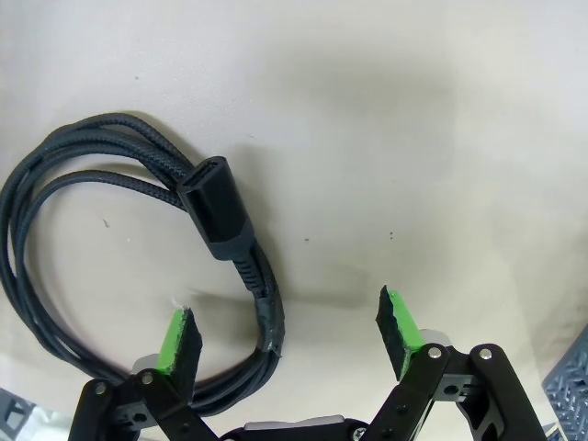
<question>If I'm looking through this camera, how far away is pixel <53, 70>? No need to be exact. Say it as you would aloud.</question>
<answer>ten centimetres</answer>
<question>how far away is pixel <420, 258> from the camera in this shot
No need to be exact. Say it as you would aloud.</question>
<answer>fifteen centimetres</answer>
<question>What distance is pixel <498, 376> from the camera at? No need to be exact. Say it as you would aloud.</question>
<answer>eight centimetres</answer>
